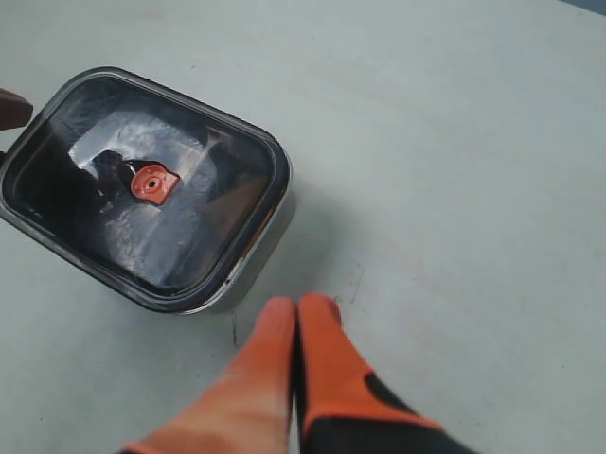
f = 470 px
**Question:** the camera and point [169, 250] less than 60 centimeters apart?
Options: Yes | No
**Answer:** Yes

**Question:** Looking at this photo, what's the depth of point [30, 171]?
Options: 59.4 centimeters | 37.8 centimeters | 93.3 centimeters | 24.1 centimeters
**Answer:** 37.8 centimeters

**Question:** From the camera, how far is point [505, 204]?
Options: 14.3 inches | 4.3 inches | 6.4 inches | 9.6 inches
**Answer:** 14.3 inches

